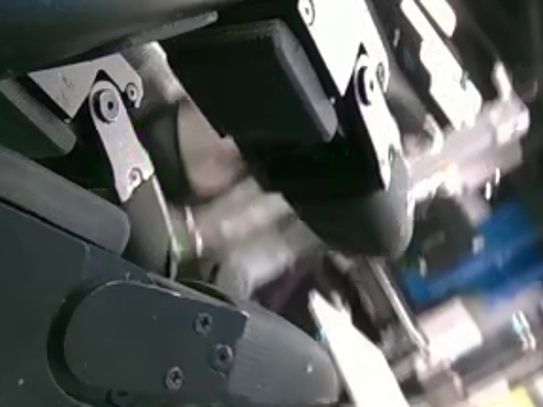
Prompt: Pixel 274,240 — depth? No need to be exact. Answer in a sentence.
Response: I'd estimate 2.8 meters.

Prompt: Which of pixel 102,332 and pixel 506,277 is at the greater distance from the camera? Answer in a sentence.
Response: It would be pixel 506,277.

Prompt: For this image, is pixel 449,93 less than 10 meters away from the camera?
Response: Yes.

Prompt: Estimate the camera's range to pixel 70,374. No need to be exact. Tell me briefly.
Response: Maybe 0.1 meters.

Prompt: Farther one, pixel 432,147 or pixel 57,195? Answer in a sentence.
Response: It's pixel 432,147.

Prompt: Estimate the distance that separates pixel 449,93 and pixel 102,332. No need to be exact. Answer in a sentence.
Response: It comes to 5.4 meters.

